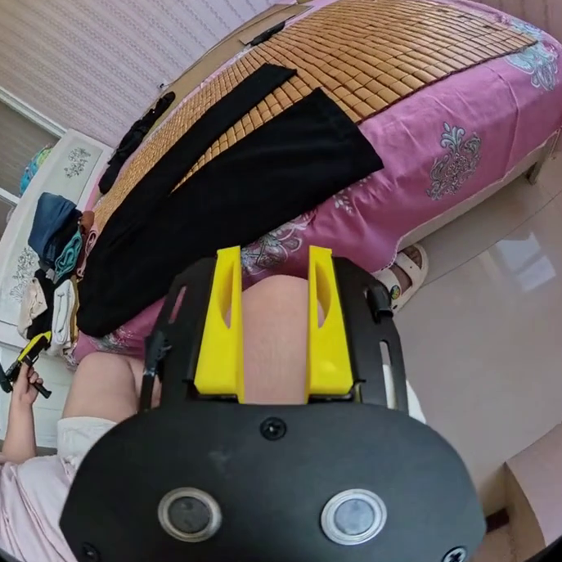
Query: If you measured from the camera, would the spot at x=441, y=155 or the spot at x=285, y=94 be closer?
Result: The spot at x=441, y=155.
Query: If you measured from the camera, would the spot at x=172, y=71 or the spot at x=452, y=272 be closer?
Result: The spot at x=452, y=272.
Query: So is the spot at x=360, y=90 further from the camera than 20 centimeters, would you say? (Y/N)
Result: Y.
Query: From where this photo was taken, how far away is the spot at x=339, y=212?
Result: Approximately 30.9 centimeters.
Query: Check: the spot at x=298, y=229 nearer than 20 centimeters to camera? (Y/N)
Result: N.
